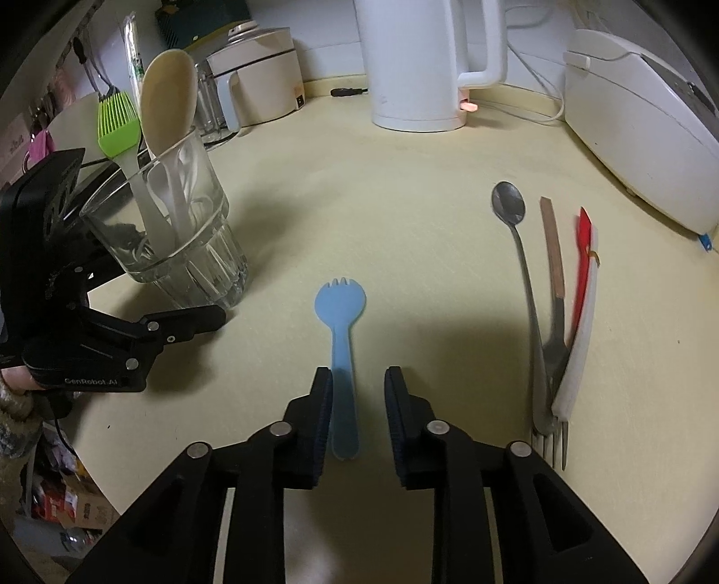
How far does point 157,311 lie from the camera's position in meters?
0.186

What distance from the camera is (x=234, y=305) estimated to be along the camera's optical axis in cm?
17.4

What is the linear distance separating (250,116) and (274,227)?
364 millimetres

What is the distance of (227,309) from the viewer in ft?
0.565

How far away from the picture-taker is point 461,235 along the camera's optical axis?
18.1 cm

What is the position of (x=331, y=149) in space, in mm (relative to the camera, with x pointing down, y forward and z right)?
(-189, 294, -29)

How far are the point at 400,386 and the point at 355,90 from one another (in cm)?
57.7

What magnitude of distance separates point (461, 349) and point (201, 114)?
0.624m

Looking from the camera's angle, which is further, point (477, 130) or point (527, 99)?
point (527, 99)

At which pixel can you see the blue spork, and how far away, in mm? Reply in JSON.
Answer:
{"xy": [341, 324], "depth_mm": 153}

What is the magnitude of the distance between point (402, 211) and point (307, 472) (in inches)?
7.45

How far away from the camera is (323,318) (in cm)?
15.7

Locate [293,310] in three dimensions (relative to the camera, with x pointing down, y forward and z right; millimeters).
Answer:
(2, 166, -38)

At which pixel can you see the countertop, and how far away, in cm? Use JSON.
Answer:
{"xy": [405, 225], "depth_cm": 19.4}

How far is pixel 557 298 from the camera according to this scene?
5.35 inches

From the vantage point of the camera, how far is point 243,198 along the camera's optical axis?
10.13 inches

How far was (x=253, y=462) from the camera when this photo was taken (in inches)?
2.47

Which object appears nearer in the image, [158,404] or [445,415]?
[445,415]

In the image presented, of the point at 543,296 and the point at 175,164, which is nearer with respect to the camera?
the point at 175,164
